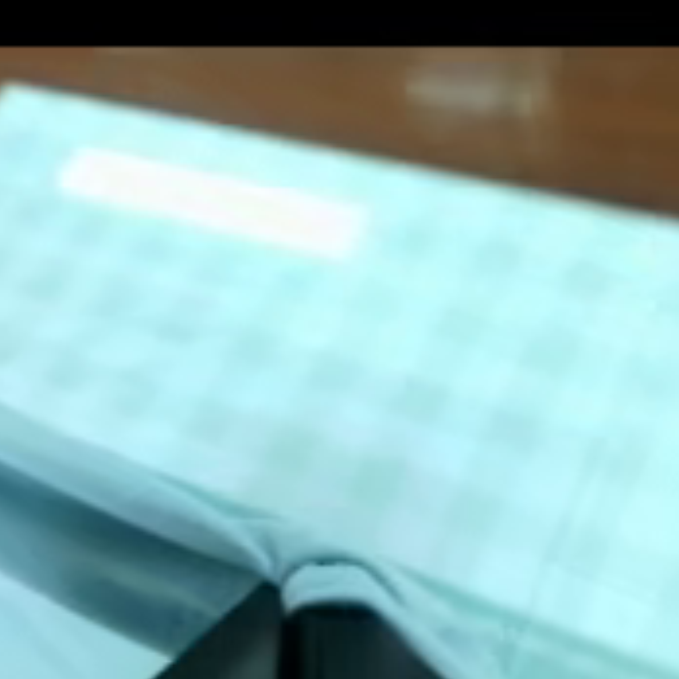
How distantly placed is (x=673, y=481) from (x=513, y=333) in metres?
0.15

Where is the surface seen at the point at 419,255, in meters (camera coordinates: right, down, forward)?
(0.059, -0.062, 0.684)

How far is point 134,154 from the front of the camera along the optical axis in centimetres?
79.6

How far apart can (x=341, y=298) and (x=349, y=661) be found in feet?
1.77

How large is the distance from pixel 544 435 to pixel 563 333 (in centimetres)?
7.9

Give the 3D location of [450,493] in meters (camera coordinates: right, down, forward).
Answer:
(0.072, 0.100, 0.579)

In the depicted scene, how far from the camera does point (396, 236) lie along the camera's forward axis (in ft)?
2.29

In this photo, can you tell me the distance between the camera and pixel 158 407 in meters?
0.65

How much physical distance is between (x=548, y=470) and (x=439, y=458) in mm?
70

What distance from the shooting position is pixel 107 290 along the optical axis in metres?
0.71

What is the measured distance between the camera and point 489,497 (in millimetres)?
574

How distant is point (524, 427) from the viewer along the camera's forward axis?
596 mm

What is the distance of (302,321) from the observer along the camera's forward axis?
2.192 ft

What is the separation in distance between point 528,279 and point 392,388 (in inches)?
5.08

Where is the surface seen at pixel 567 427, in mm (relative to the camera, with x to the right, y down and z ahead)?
(149, 58, 592)

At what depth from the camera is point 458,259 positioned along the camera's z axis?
0.68 meters

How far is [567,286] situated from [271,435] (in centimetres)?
23.4

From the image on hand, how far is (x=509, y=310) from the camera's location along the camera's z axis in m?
0.65
